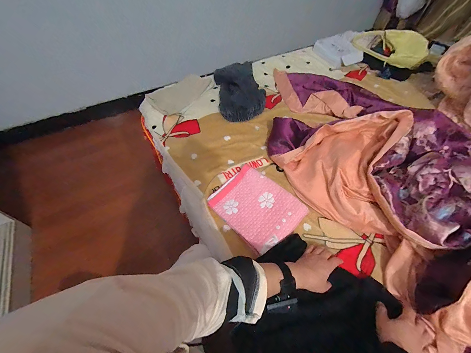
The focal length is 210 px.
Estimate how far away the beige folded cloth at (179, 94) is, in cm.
98.7
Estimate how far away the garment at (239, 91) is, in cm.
94.5
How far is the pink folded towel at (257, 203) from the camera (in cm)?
62.7
